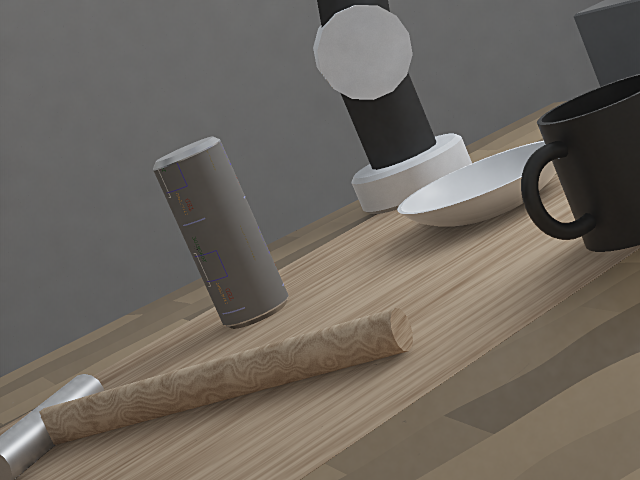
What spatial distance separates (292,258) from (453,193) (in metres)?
0.167

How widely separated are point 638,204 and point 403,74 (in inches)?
16.57

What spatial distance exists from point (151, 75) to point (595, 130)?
3.693 m

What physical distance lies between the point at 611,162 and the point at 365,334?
0.549ft

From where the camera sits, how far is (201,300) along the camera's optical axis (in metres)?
1.128

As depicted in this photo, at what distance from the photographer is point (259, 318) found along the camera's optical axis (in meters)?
0.959

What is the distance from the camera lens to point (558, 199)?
0.940m

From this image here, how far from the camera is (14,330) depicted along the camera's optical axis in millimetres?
4552

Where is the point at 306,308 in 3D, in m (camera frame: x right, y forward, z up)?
(-0.010, 0.939, -0.048)

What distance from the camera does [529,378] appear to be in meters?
0.619

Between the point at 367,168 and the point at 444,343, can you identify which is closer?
the point at 444,343

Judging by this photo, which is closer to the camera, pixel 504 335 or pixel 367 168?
pixel 504 335

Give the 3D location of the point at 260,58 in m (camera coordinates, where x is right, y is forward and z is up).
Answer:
(-0.192, 4.298, 0.587)

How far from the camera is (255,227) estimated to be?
96.3 centimetres

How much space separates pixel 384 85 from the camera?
1.134 m

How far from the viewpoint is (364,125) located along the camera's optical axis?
3.815 ft

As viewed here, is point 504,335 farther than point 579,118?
No
